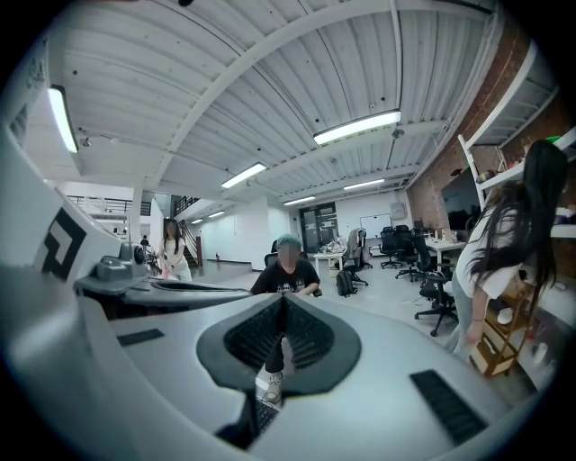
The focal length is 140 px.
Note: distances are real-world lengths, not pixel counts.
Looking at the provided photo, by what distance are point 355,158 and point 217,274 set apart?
17.420 ft

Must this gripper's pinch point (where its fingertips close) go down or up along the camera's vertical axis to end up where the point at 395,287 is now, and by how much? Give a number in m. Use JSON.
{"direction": "down", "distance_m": 1.031}

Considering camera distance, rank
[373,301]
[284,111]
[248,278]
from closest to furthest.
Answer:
[284,111], [373,301], [248,278]

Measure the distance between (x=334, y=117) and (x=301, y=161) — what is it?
1.121 meters

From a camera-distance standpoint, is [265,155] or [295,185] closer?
[265,155]

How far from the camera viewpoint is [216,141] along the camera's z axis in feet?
6.277

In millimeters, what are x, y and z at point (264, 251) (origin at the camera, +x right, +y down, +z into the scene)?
(-798, 732, 4797)

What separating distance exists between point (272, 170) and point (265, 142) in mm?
879

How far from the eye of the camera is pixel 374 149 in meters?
2.379

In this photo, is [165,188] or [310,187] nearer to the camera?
[165,188]

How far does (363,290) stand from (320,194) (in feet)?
11.334

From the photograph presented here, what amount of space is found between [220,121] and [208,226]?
18.320 ft

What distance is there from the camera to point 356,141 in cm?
201.8

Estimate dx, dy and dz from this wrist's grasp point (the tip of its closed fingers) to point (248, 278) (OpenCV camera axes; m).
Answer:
(-1.204, 1.475, 4.078)

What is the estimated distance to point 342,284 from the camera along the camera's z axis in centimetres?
231.6

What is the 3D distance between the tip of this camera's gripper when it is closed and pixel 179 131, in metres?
2.317

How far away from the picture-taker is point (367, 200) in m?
4.446

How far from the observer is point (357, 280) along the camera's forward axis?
265.8 cm

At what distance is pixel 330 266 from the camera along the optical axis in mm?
3555

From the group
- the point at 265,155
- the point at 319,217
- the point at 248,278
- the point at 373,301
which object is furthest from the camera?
the point at 319,217

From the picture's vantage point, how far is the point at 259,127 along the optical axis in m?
1.765

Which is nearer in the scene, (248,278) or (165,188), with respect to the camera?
(165,188)

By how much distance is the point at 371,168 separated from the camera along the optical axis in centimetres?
326.8

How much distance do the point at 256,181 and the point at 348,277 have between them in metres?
3.012

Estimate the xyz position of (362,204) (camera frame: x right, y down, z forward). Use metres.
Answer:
(2.728, -0.948, 4.529)

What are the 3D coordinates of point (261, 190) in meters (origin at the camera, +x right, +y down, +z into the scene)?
(-0.840, -1.361, 4.433)

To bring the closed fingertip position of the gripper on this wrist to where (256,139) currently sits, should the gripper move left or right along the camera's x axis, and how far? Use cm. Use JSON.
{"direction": "left", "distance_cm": 50.7}
